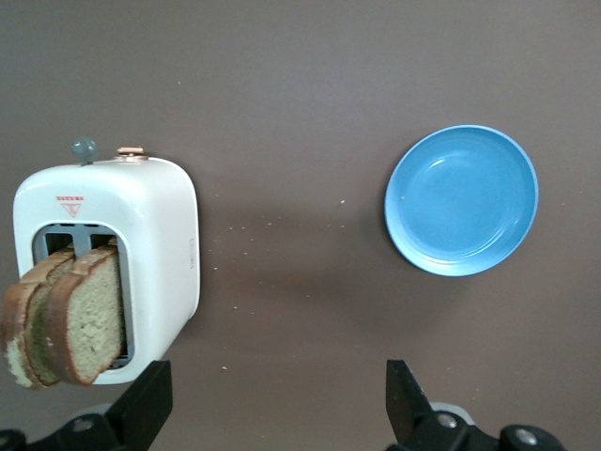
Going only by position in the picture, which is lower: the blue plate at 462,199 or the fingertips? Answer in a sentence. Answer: In the picture, the fingertips appear lower than the blue plate at 462,199.
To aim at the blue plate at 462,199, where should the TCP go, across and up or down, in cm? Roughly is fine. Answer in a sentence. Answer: Move the gripper 22 centimetres to the right and 7 centimetres up.
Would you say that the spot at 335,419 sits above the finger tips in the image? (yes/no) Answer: No.
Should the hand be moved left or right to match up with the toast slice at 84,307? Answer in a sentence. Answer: I'm going with left.
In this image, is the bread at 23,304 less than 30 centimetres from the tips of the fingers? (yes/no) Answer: yes
